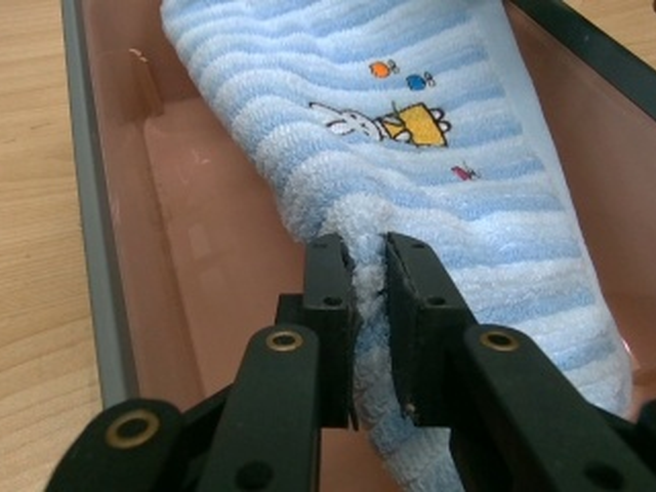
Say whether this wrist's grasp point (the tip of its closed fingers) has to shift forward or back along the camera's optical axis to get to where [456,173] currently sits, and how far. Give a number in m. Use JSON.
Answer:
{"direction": "forward", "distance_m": 0.044}

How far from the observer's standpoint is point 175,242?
20.8 centimetres

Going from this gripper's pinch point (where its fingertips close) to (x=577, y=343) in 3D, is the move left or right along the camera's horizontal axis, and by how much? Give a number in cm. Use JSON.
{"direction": "right", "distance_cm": 6.0}

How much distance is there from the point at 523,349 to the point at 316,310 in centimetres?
3.3

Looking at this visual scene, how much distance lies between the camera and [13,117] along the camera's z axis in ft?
0.84

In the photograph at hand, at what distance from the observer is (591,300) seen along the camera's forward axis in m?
0.13

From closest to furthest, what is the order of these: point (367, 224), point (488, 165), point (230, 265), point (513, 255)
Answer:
1. point (367, 224)
2. point (513, 255)
3. point (488, 165)
4. point (230, 265)

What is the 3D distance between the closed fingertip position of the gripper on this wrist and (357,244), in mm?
11

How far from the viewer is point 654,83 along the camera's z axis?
15.9cm

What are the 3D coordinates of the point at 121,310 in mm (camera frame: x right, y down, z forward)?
(-47, 15, 101)

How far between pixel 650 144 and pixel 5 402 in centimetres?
25.9

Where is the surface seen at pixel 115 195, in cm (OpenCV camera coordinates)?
(-6.0, -1.4, 12.5)

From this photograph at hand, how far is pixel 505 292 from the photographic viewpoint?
0.12m

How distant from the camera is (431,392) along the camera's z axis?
3.11 inches

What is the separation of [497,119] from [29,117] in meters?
0.26

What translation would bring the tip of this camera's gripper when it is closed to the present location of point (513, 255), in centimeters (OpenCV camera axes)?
(4.8, -0.5, 2.0)

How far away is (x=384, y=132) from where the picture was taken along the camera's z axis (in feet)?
0.54

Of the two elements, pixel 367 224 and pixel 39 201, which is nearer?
pixel 367 224

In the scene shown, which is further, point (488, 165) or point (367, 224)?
point (488, 165)

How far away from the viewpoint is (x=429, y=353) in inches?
3.04

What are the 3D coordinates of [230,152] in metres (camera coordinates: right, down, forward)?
(-0.054, -0.052, 0.245)

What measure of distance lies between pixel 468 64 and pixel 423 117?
3.1 centimetres

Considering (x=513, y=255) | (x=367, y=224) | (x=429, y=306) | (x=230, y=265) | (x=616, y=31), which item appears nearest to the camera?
(x=429, y=306)

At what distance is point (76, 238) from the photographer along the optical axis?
8.25 inches

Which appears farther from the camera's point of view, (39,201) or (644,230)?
(39,201)

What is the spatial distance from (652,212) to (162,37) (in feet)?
0.79

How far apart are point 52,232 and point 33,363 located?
6.6 centimetres
